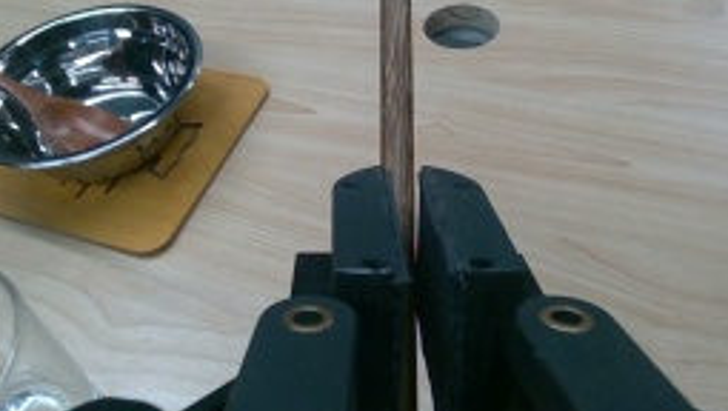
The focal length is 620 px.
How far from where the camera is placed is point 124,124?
1.145 ft

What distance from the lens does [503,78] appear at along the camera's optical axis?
1.224 feet

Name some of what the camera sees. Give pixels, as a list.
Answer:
- chopstick [398,52]

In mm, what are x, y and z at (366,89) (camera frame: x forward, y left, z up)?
(378, -2, 71)

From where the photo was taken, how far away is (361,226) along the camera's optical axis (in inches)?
3.37

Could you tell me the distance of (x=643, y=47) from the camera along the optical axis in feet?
1.246

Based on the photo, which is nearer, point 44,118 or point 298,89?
point 44,118

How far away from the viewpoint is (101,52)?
0.375 metres

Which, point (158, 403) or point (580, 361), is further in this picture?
point (158, 403)

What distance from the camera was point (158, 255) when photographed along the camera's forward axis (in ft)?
1.027

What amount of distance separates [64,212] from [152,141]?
0.061 m

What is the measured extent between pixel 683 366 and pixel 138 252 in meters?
0.252

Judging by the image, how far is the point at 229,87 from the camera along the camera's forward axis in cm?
38.5

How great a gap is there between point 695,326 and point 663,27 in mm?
212

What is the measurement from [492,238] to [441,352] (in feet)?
0.053

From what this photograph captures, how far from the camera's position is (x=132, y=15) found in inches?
14.47

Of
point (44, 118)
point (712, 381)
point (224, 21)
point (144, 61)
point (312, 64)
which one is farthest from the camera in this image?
point (224, 21)

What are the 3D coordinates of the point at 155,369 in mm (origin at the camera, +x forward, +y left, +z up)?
(274, 92, -72)
